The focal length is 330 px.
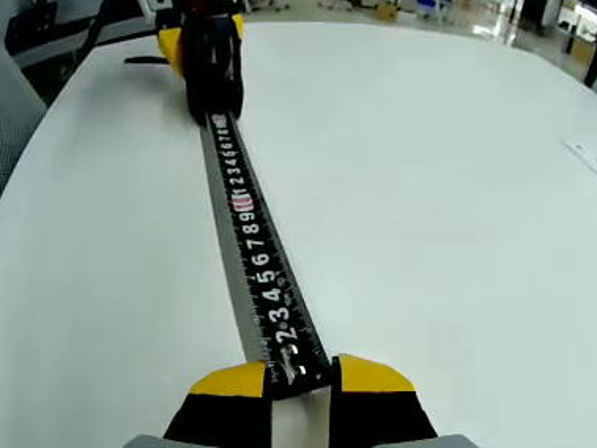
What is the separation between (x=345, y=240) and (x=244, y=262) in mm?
59

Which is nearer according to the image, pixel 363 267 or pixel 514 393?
pixel 514 393

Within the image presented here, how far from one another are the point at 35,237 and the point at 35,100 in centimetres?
23.5

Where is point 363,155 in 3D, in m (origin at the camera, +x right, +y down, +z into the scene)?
(0.050, -0.052, 0.249)

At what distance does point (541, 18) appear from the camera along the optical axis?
12.109 feet

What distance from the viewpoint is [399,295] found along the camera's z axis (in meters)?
0.160

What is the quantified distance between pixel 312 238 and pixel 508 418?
0.139 meters

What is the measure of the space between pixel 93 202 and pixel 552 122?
517 mm

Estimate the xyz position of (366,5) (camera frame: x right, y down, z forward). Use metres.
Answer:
(1.012, -3.224, 4.125)

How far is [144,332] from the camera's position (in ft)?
0.448

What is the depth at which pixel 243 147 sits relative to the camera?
9.13 inches

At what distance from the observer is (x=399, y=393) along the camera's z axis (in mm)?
83

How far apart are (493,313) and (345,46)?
456 mm

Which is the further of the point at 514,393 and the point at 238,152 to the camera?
the point at 238,152

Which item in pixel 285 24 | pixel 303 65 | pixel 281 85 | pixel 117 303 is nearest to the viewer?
pixel 117 303

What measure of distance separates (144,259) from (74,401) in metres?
0.086

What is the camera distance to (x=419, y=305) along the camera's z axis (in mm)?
155

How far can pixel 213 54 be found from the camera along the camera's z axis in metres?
0.244

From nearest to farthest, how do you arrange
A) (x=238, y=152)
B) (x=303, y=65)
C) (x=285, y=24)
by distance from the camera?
(x=238, y=152) → (x=303, y=65) → (x=285, y=24)

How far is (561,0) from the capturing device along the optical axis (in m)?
3.233

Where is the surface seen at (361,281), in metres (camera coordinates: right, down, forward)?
(0.032, 0.029, 0.165)

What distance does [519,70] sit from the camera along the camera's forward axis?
508 mm

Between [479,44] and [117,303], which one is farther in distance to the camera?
[479,44]
